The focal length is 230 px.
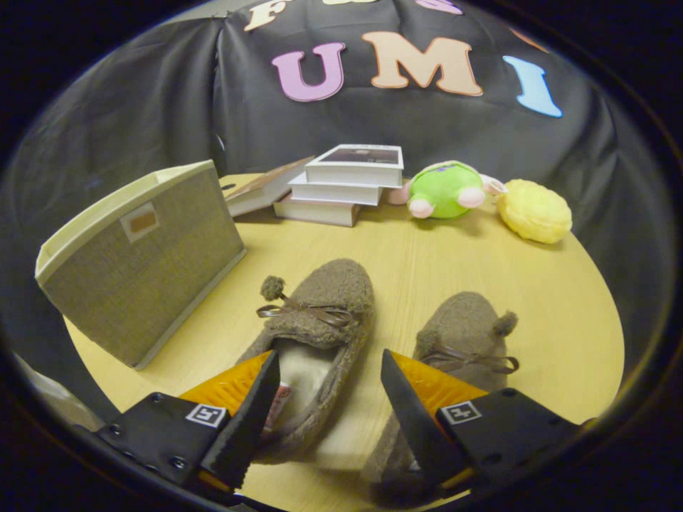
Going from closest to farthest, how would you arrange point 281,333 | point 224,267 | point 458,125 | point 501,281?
point 281,333 → point 501,281 → point 224,267 → point 458,125

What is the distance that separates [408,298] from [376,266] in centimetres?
7.4

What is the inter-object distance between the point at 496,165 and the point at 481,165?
53 millimetres

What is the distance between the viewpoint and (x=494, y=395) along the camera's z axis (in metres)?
0.064

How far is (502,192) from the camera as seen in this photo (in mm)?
354

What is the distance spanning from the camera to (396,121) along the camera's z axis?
63.5 cm

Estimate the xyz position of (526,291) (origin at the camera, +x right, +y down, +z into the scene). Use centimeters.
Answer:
(26.1, 5.4, 25.0)

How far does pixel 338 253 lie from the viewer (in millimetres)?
346

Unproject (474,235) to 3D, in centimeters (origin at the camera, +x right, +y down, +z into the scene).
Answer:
(23.4, -4.5, 36.5)

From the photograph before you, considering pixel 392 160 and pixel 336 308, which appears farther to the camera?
pixel 392 160

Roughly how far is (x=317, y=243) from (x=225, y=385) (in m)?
0.297

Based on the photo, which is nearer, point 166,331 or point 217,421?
point 217,421

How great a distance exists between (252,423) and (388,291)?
0.231 metres

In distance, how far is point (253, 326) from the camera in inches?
9.34

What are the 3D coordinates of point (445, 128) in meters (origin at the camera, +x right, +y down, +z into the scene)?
(0.330, -0.469, 0.584)

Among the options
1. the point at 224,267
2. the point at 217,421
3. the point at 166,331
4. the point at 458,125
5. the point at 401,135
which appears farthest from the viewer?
the point at 401,135

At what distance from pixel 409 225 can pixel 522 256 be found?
0.215m

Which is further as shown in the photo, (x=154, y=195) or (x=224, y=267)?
(x=224, y=267)

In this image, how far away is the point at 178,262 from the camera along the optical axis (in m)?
0.232

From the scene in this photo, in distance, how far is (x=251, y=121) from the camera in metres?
0.765

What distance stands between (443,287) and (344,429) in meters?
0.220

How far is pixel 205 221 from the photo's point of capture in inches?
10.38

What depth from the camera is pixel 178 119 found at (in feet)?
1.972
